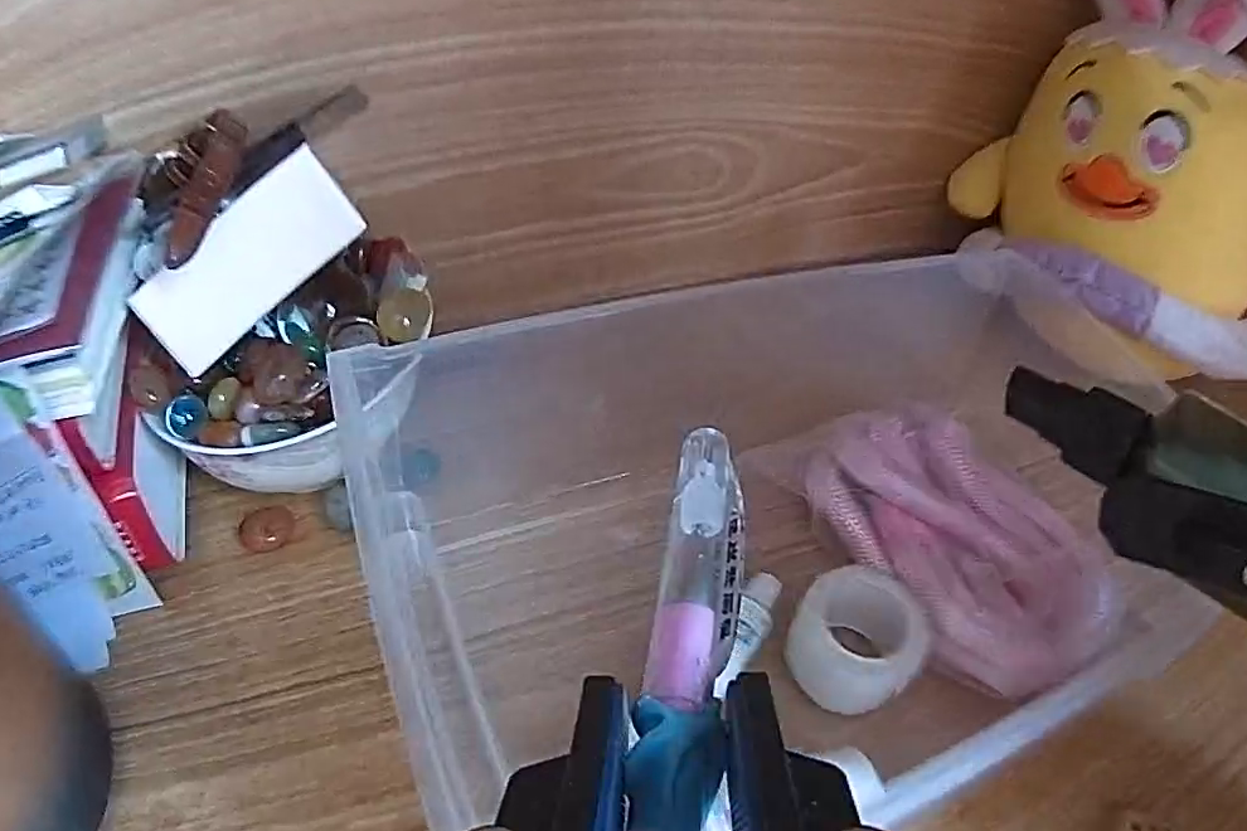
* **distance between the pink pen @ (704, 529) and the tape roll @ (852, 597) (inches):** 3.9
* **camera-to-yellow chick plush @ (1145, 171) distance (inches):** 10.5
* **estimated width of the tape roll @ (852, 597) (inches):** 1.6
